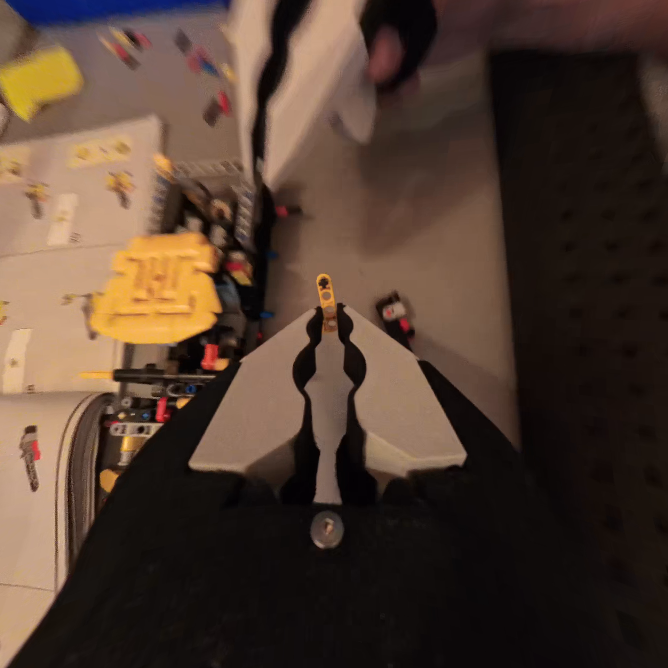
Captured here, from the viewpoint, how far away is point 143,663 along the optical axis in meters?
0.037

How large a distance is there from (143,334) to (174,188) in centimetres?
12.6

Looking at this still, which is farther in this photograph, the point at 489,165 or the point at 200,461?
the point at 489,165

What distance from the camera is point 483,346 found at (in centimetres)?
18.5

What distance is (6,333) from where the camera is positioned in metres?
0.221

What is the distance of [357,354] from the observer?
101 mm

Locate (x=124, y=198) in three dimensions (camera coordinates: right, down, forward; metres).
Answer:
(-0.188, -0.121, 0.251)

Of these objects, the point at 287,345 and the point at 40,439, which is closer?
the point at 287,345

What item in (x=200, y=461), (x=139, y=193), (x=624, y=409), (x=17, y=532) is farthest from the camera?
(x=139, y=193)

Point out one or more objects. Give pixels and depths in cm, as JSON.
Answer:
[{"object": "grey counter", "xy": [415, 224], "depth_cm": 21.4}]

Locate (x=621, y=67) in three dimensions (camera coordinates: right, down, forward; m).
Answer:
(0.207, -0.193, 0.202)

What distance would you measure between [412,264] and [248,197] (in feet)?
0.407

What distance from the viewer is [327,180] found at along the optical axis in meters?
0.233

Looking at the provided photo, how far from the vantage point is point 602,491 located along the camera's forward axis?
0.461 ft

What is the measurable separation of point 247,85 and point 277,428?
0.456 ft

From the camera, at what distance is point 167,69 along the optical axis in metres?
0.289

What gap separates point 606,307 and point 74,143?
462 millimetres

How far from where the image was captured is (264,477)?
0.065 m
